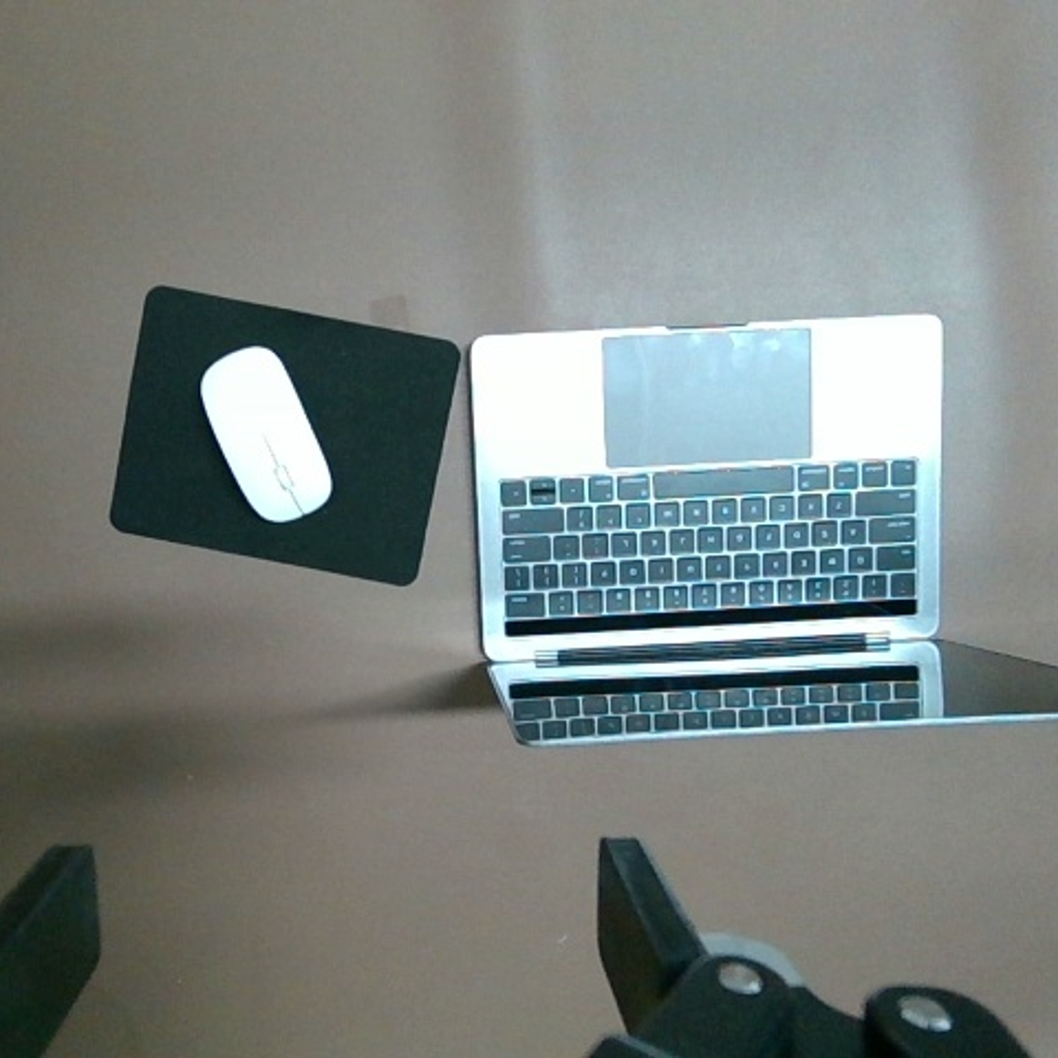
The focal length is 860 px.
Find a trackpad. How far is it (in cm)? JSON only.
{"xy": [691, 395], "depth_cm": 54.7}
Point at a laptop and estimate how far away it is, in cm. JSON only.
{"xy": [710, 501], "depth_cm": 55.3}
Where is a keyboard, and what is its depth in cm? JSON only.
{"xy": [779, 541], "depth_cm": 55.6}
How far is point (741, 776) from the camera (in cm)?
57.6
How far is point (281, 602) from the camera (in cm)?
56.6
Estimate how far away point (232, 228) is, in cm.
54.4
